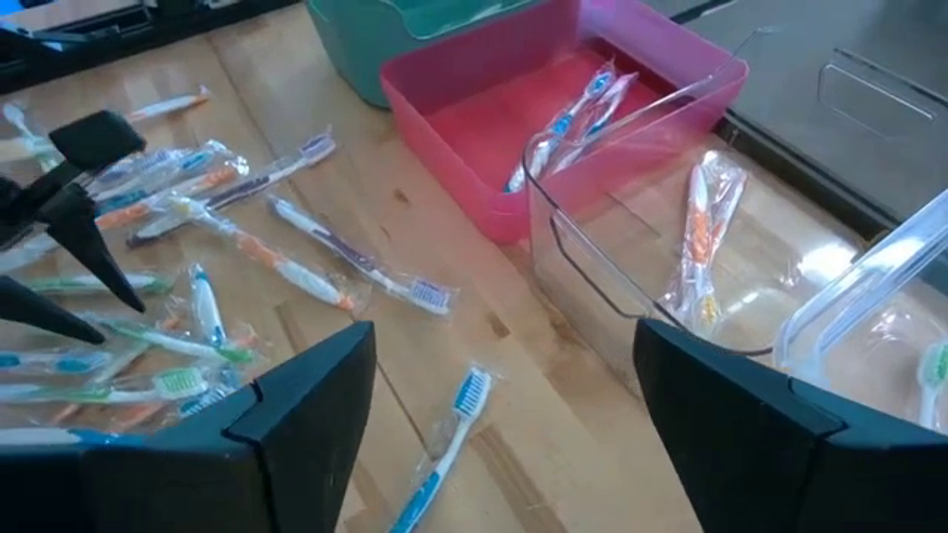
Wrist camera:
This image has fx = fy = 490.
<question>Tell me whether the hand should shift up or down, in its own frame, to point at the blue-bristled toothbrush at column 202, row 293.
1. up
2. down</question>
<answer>2. down</answer>
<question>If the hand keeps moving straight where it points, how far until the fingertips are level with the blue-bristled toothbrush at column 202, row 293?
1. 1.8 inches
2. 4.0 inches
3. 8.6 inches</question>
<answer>3. 8.6 inches</answer>
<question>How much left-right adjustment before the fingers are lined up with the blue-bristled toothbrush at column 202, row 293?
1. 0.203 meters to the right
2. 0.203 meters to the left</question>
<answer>2. 0.203 meters to the left</answer>
